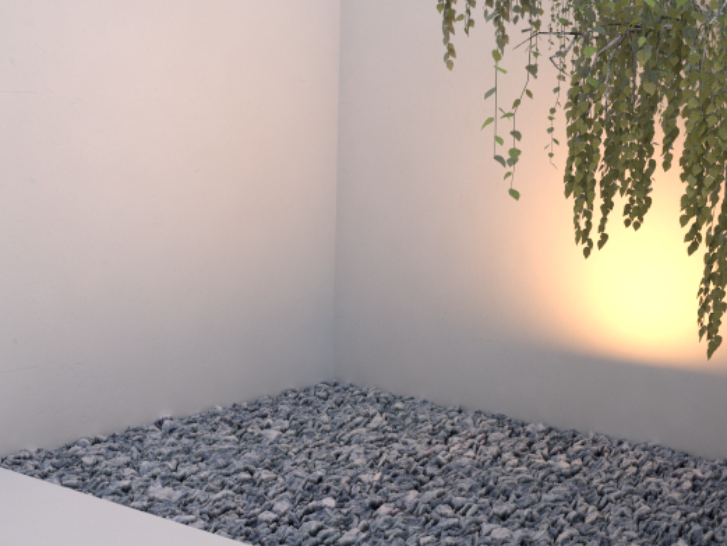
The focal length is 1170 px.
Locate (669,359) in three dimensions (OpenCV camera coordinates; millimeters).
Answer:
(1043, 303, 3943)

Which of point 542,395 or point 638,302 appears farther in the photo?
point 542,395

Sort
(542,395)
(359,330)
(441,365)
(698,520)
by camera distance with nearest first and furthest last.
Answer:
(698,520)
(542,395)
(441,365)
(359,330)

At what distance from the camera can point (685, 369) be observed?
390 cm

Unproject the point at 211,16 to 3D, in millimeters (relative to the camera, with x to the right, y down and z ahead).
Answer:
(-529, -925, 4524)

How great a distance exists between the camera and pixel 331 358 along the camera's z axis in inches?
202

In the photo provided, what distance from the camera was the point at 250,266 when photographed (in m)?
4.78

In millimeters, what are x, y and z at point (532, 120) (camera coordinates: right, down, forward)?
(600, -555, 4286)

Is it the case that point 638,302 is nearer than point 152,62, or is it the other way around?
point 638,302

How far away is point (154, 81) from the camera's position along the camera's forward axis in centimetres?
440

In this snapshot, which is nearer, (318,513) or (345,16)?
(318,513)

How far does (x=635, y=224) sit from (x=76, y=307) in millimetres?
2453

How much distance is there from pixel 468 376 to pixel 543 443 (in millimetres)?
609

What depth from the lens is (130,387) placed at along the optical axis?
4.48 meters

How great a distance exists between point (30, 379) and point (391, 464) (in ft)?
3.93

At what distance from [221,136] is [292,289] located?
70 centimetres

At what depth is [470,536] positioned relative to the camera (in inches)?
128

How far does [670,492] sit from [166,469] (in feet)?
5.17

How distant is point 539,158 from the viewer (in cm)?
427

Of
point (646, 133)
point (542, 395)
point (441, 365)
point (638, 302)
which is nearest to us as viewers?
point (646, 133)

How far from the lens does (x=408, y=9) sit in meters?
4.67

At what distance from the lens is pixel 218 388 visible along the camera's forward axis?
474cm

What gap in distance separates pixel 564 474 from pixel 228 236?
1.66 m
